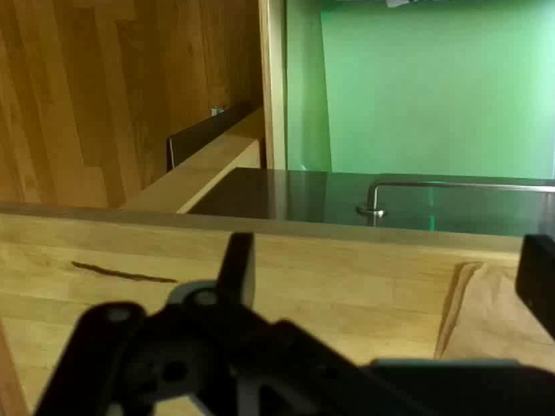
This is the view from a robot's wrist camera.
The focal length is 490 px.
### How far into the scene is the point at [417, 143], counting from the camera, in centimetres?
Close to 64.1 cm.

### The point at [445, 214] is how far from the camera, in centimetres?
The depth is 41.0 cm.

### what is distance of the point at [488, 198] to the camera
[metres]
0.431 m, roughly.

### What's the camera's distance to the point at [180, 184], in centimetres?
The camera is 50.9 cm from the point at [180, 184].

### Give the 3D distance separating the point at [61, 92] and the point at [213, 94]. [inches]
About 17.9 in, straight-line.

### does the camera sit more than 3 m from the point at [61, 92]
nope

